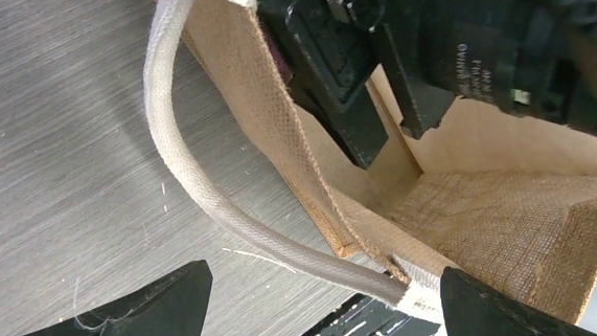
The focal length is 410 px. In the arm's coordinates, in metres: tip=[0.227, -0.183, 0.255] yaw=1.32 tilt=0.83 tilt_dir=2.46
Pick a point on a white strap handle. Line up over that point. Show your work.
White strap handle: at (206, 182)
Spot straight below the gripper: (247, 225)
Error right in the picture ≈ -0.021 m
Error up in the picture ≈ 0.027 m
Picture right, in the arm's axes = (cos(yaw), sin(yaw)) = (cos(1.32), sin(1.32)) = (0.248, 0.969)
Picture up, in the arm's axes = (-sin(yaw), cos(yaw)) = (-0.969, 0.248)
Move = error right · picture right + error up · picture up = -0.021 · (0.248, 0.969) + 0.027 · (-0.969, 0.248) = (-0.031, -0.014) m
New position = tip + move = (0.227, -0.183) + (-0.031, -0.014) = (0.196, -0.197) m
Distance to move = √((-0.031)² + (-0.014)²) = 0.034 m
Lined up to begin with (within 0.02 m)? 0.034 ≥ 0.02, so no
